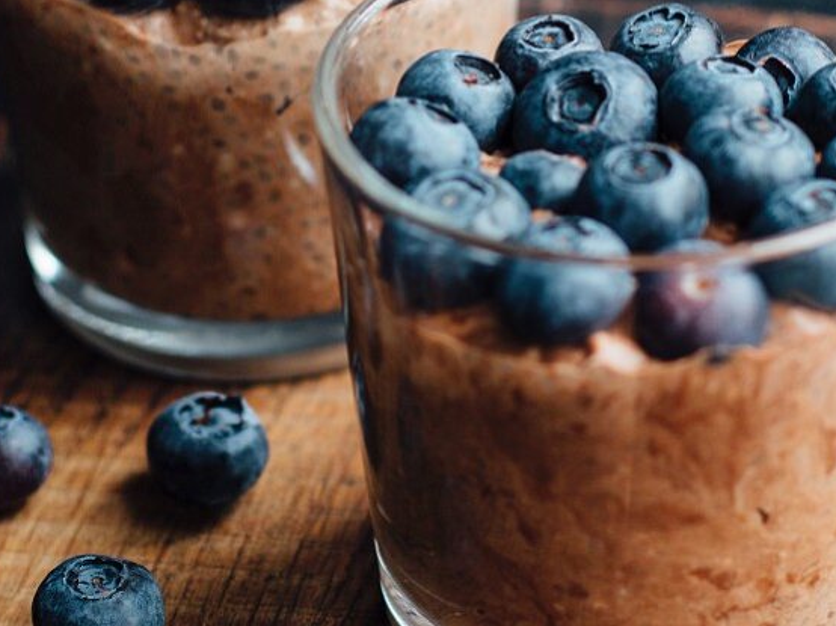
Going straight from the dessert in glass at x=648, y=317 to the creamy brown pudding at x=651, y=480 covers 2 cm.
